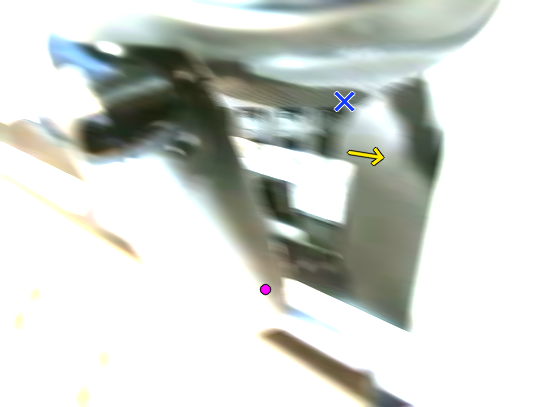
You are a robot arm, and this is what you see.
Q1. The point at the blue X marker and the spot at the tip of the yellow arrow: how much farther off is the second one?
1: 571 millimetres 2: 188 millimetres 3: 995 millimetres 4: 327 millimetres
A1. 2

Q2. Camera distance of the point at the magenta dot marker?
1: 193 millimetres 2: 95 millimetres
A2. 2

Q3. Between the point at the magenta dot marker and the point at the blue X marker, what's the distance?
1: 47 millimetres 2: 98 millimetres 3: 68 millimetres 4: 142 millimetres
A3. 3

